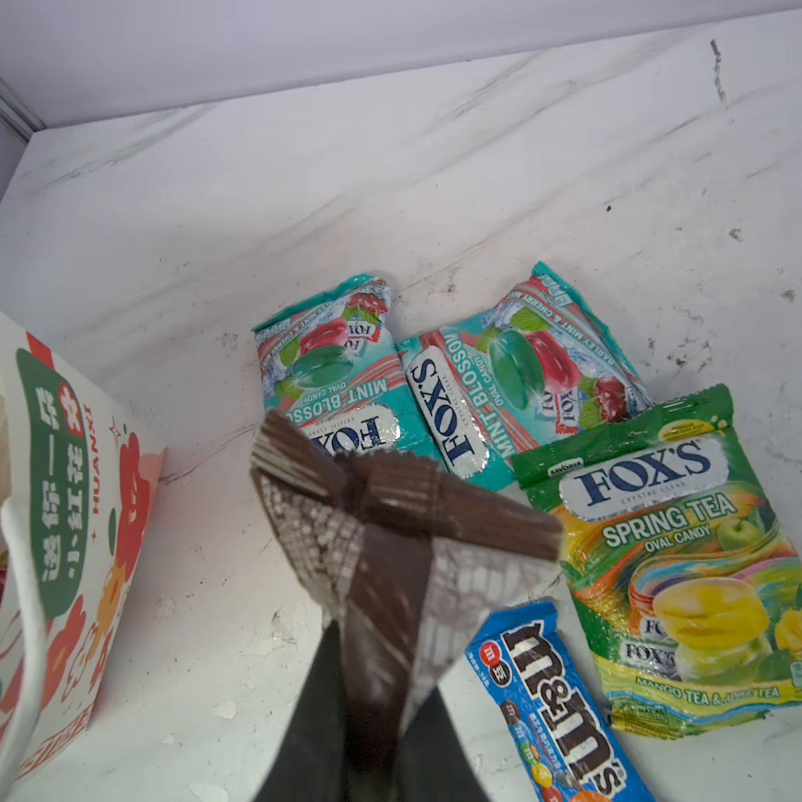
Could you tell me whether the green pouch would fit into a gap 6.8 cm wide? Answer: no
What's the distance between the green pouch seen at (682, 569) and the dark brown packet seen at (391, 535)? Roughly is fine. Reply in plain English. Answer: Just about 25 cm.
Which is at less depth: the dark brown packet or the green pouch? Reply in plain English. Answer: The dark brown packet is nearer the lens.
